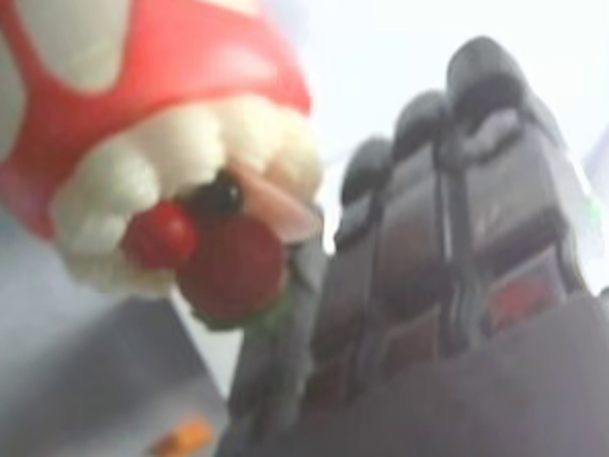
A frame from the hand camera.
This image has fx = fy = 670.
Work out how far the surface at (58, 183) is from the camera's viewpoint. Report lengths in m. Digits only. 0.120
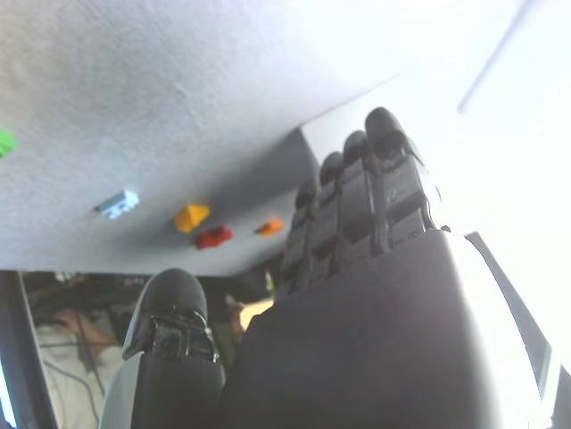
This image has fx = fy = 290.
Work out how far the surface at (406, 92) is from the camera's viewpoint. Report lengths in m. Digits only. 0.296
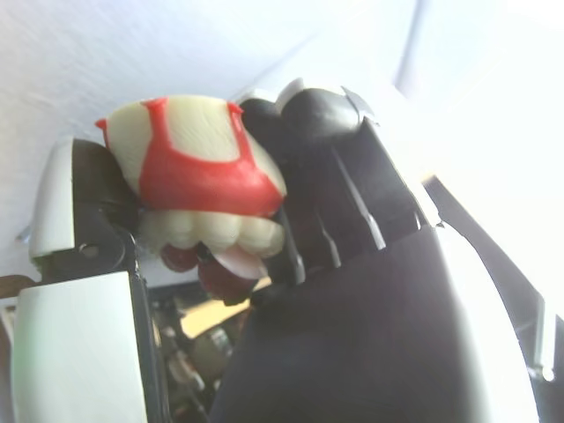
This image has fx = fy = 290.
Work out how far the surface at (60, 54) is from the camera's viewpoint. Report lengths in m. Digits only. 0.163
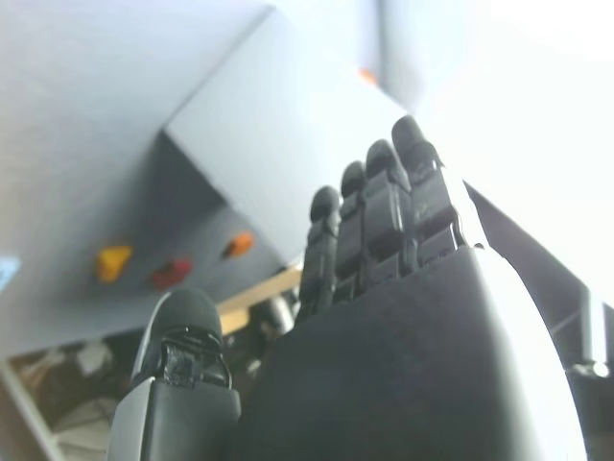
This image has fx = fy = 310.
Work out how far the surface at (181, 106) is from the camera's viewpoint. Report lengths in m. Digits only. 0.270
